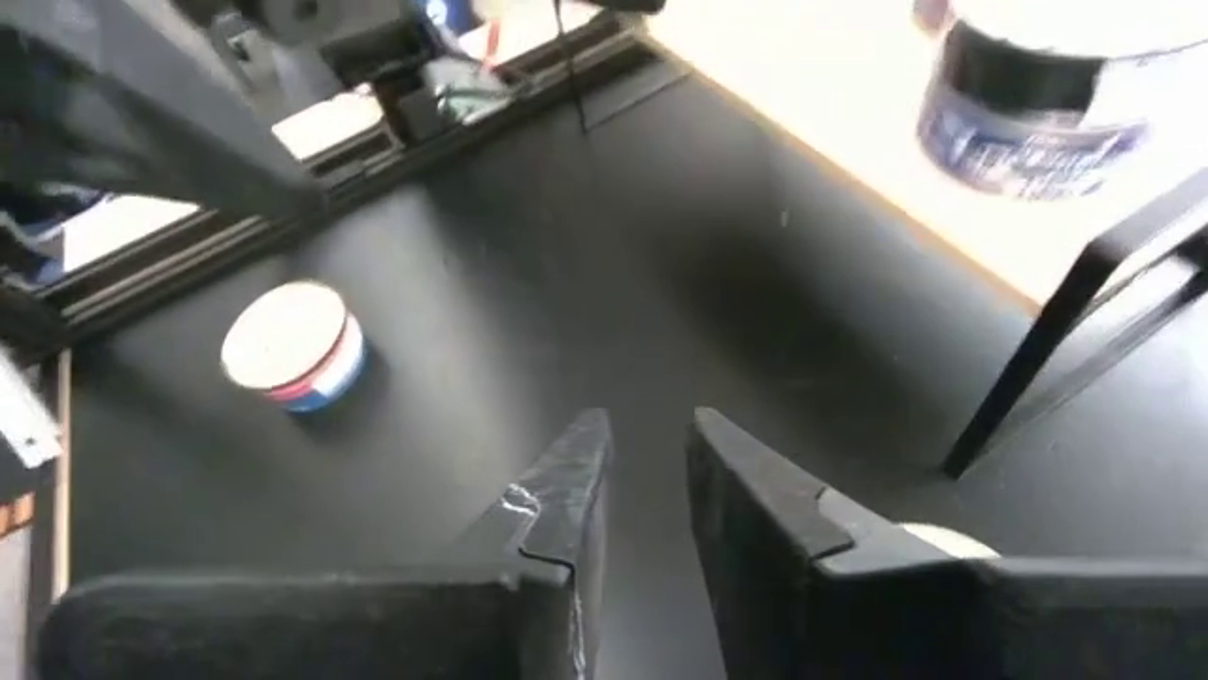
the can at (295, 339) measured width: 9 cm
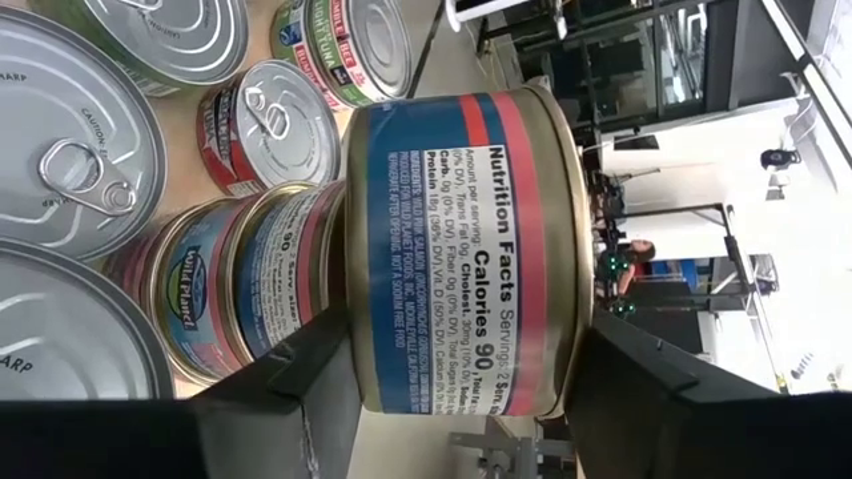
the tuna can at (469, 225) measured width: 5 cm
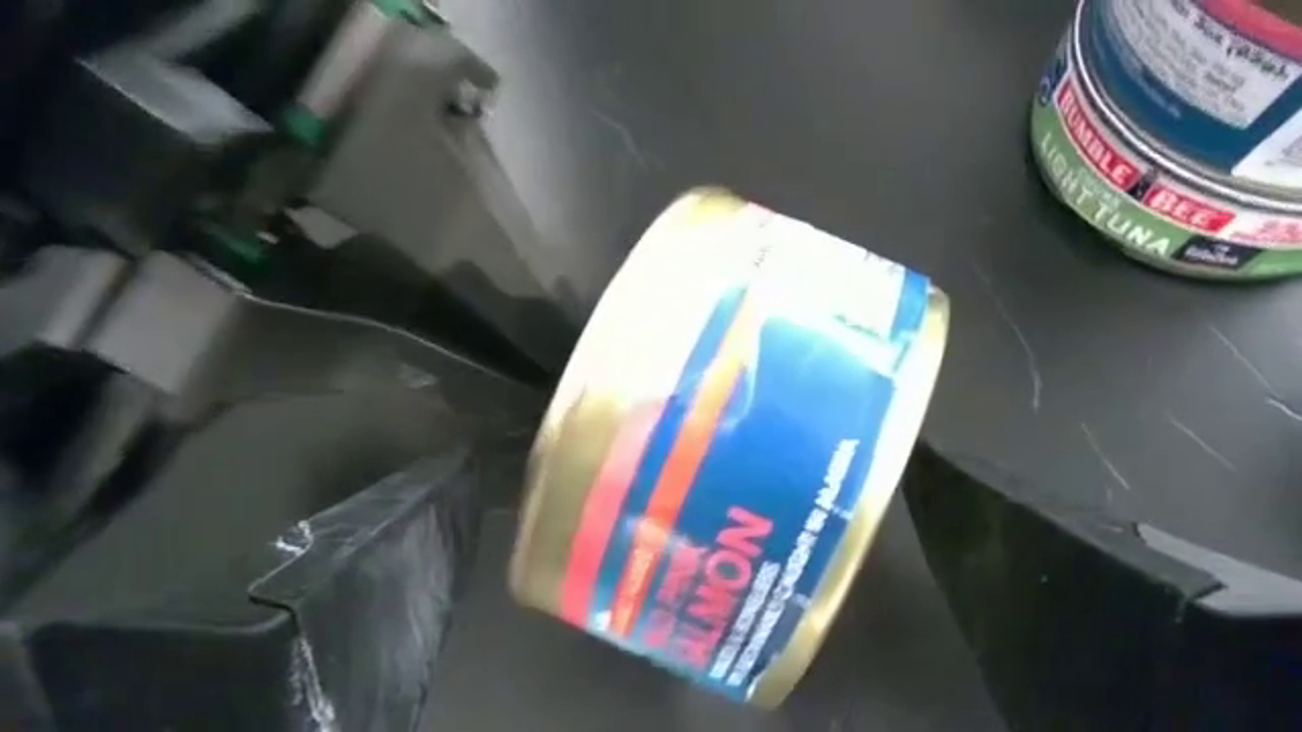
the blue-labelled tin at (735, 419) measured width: 5 cm
